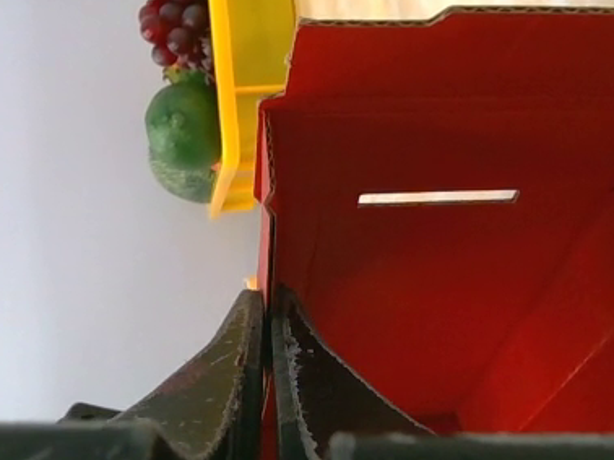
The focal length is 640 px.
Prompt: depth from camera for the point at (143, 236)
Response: Somewhere near 79.7 cm.

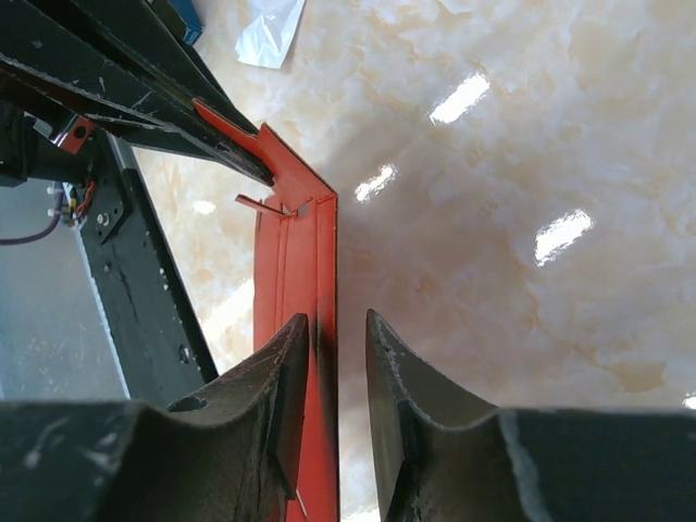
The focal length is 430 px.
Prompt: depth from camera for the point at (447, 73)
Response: Somewhere near 24.5 cm.

